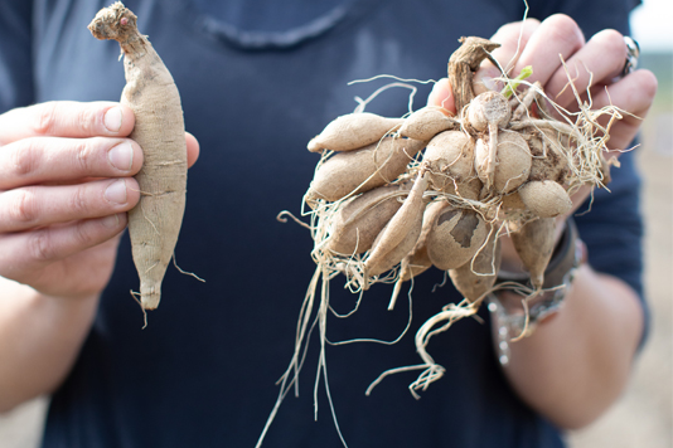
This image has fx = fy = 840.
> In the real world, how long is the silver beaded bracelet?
It's about 7.8 centimetres long.
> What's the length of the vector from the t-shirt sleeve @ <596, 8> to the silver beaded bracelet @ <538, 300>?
That's roughly 17.4 centimetres.
